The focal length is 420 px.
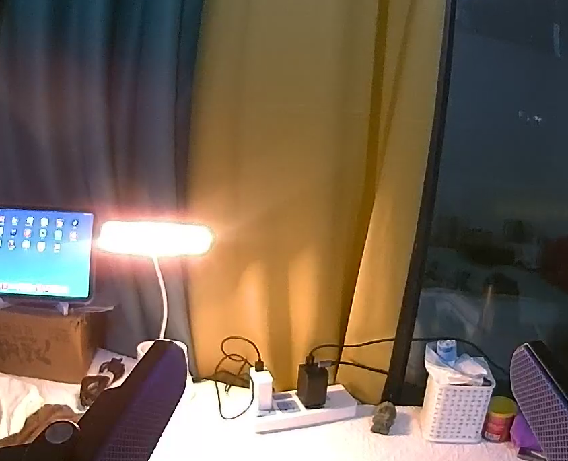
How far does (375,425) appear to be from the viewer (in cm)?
60.4

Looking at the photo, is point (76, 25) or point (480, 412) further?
point (76, 25)

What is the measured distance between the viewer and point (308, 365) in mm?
640

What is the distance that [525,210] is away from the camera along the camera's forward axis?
62.0 cm

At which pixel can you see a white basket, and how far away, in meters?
(457, 405), 0.553 meters

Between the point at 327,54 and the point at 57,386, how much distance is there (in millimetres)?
690

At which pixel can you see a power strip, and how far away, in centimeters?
[306,412], 62.4 centimeters

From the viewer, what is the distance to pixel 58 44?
0.64 metres

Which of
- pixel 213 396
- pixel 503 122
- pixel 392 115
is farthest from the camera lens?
pixel 213 396

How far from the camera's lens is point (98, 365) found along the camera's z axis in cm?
71.1

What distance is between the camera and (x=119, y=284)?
0.69 m

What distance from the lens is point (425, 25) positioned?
1.473ft

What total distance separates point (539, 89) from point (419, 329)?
18.26 inches

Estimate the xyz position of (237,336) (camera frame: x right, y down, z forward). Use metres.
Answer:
(-0.082, 0.178, 0.688)

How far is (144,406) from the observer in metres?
0.09

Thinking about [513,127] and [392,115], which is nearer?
[392,115]

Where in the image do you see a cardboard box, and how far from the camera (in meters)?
(30, 341), 0.599 meters

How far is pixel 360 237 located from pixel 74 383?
55.9 cm

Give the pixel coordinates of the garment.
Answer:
[37, 425]

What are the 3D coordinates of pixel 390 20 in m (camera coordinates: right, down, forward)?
(0.137, -0.287, 0.501)

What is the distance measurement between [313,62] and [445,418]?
56.5 centimetres
